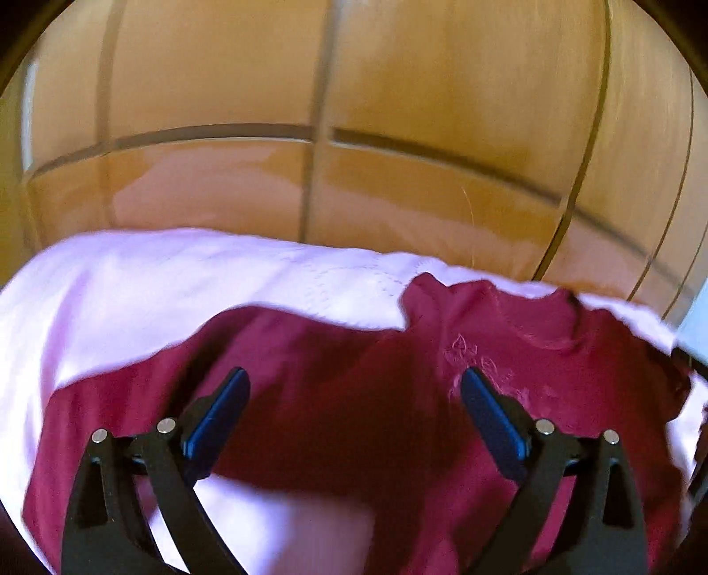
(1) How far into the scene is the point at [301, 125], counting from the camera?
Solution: About 11.4 in.
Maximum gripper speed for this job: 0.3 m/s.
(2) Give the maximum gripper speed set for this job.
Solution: 0.3 m/s
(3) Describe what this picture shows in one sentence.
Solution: A dark red long-sleeved garment is spread out on a pale sheet in front of a padded tan panel, with black and blue gripper fingers at the bottom of the view.
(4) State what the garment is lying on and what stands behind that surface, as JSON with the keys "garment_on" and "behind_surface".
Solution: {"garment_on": "pale sheet", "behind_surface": "padded tan panel"}
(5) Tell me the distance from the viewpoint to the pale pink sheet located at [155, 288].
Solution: About 9.8 in.
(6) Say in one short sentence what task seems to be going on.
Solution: The grippers seem to be about to handle or fold a piece of clothing.
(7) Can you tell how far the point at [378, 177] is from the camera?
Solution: About 13.3 in.
